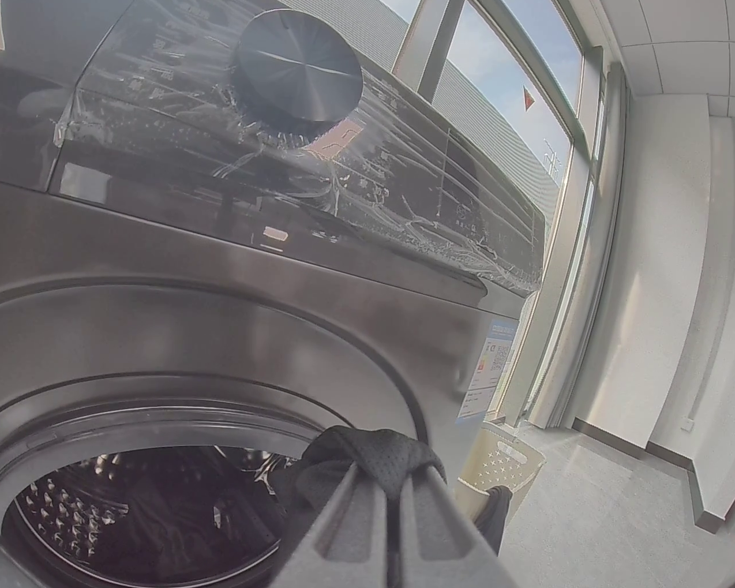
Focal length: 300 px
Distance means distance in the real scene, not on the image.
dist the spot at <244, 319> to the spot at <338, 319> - 5 cm
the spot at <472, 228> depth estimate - 21 cm
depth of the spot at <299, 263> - 15 cm
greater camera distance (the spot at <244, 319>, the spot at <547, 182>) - The spot at <547, 182>
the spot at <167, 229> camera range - 11 cm
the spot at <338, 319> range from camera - 17 cm
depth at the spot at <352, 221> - 15 cm
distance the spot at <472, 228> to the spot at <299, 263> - 13 cm
